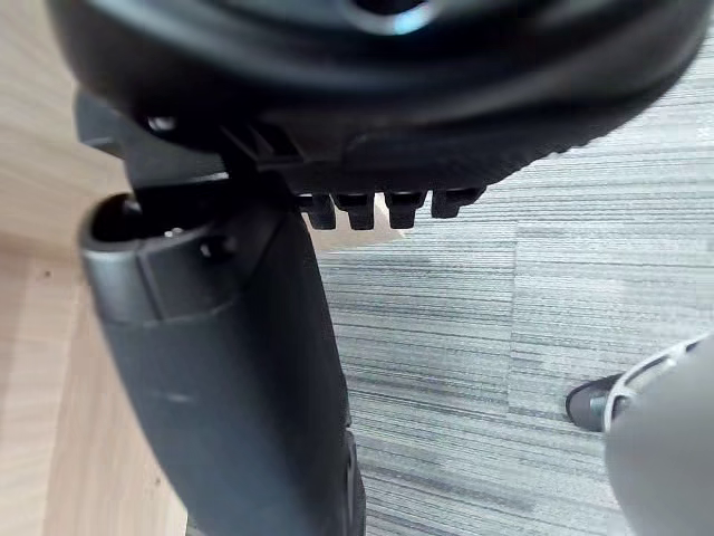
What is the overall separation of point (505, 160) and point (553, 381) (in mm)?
543

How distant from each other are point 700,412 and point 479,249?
431 millimetres

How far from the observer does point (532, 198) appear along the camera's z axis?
1.806ft

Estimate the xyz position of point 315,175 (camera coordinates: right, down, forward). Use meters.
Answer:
(-0.009, -0.018, 0.063)

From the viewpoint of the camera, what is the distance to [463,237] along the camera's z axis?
57.8cm

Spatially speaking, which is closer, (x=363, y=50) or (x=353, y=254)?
(x=363, y=50)

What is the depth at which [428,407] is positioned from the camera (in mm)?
557

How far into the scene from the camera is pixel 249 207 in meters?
0.053

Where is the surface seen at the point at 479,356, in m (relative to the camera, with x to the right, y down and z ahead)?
(0.185, 0.135, 0.542)

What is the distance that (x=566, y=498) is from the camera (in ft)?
1.564

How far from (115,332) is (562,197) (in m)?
0.616

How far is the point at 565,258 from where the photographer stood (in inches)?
20.54

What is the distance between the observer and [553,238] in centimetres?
53.1

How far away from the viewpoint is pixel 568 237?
524 millimetres

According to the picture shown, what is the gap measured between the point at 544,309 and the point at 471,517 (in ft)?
1.112

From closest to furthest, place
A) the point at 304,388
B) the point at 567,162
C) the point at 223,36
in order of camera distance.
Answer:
the point at 223,36, the point at 304,388, the point at 567,162

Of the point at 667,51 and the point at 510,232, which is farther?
the point at 510,232

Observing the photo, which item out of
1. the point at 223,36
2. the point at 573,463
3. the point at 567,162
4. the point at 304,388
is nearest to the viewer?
the point at 223,36

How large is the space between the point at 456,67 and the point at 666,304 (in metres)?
0.601

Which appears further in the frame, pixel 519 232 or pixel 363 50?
pixel 519 232

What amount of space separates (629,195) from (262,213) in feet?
2.046

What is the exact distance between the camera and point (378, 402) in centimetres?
58.6

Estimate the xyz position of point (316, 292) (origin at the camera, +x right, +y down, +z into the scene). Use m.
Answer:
(-0.011, 0.004, 0.076)
